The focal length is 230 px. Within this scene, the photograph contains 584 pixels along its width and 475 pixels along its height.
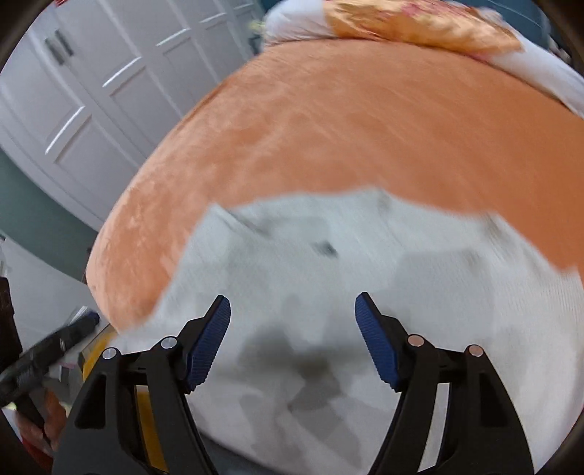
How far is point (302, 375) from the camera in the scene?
0.15 m

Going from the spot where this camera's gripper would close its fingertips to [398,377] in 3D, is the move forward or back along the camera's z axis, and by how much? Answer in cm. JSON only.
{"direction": "back", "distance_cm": 6.9}

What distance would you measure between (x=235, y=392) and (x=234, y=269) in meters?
0.12

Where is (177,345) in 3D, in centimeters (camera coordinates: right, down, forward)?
(-4.3, 4.1, 7.1)

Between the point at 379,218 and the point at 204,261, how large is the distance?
0.18 metres

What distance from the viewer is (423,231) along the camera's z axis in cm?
17.2

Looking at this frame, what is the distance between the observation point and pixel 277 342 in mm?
163

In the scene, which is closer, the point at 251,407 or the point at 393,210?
the point at 251,407

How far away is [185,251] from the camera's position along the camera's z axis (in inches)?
9.20

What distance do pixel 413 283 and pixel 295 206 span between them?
5.29 inches

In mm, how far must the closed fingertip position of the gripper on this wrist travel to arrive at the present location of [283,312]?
52

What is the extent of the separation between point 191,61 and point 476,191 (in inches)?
58.60

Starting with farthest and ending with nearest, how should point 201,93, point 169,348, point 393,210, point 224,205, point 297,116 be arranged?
point 201,93 > point 297,116 > point 224,205 > point 393,210 > point 169,348

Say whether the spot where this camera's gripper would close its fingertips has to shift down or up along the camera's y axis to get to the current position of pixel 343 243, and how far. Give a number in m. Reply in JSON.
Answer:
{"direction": "up", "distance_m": 0.031}

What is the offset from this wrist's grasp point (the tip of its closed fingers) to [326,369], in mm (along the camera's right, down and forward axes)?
(26, 61, 14)

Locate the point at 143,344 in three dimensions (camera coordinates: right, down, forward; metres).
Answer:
(-0.173, 0.127, 0.201)

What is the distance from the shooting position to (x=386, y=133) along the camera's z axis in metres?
0.26

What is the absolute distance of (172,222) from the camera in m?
0.29

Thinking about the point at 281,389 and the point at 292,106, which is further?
the point at 292,106

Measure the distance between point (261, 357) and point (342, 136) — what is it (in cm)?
27.7

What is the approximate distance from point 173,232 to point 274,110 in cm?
27.4

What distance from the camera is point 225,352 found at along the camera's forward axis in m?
0.17

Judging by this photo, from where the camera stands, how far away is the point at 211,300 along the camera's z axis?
0.20m

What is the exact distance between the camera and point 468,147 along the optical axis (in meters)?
0.21

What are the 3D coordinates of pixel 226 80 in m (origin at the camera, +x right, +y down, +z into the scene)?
(-0.206, -0.508, 0.576)

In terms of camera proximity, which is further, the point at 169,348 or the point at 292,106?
the point at 292,106

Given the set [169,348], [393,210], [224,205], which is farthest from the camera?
[224,205]
